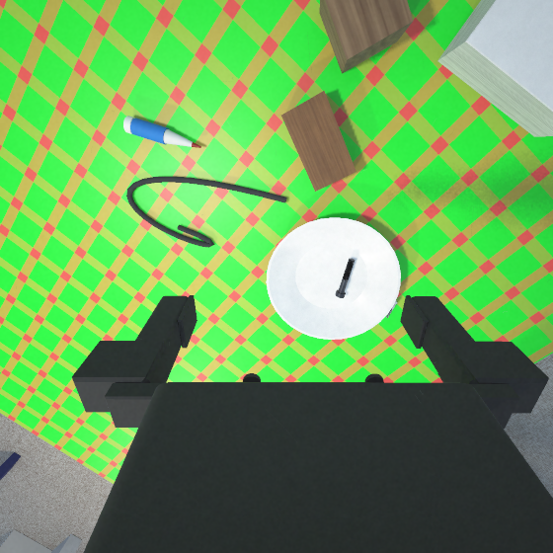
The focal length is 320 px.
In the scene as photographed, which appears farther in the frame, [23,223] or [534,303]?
[23,223]

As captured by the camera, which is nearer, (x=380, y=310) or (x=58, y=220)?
(x=380, y=310)

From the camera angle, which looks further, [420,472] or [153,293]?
[153,293]

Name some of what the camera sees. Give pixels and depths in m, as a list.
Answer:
- bolt (345, 278): 0.392 m
- block (319, 141): 0.325 m
- marker (155, 132): 0.348 m
- cube (362, 27): 0.261 m
- plate (321, 272): 0.403 m

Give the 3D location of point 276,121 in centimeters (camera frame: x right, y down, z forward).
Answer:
(0.1, -17.0, 34.6)

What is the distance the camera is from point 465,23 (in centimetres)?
29.2

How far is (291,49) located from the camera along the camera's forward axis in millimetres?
320

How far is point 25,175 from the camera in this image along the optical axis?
40.3 cm

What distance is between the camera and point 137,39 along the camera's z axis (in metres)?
0.332

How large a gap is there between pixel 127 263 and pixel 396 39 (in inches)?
15.81

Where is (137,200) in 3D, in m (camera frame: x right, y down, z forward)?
(-0.175, -0.095, 0.399)

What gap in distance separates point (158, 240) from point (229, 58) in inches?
8.91

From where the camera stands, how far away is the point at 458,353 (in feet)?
0.345

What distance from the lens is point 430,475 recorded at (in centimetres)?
6.1

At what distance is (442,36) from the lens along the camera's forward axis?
30.2 cm

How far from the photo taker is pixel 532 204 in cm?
34.9

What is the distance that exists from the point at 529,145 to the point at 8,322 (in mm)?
738

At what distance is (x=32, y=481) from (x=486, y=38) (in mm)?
2616
